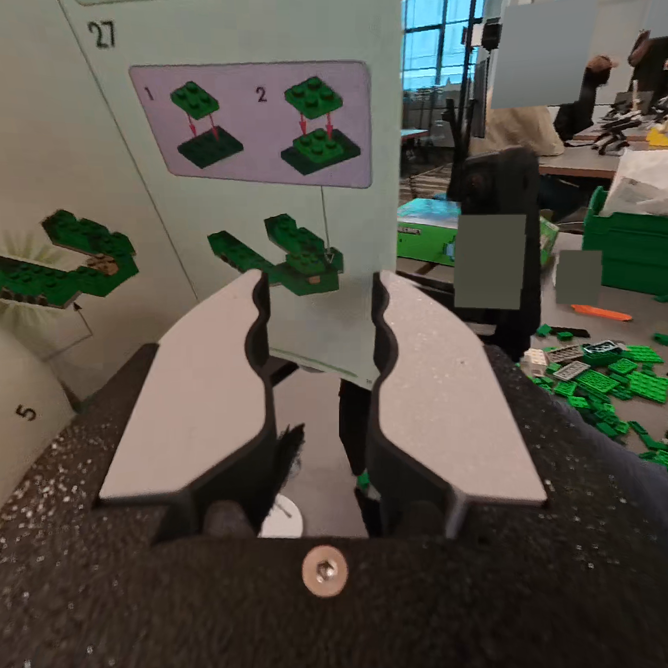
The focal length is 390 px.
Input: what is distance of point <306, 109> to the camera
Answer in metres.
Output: Approximately 0.104 metres.
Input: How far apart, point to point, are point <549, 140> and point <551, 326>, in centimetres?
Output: Approximately 189.2 centimetres.
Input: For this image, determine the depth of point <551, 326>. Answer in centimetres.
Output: Approximately 56.9 centimetres.
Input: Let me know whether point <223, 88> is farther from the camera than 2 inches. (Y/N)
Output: Y.
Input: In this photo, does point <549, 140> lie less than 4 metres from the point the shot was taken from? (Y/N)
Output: Y.
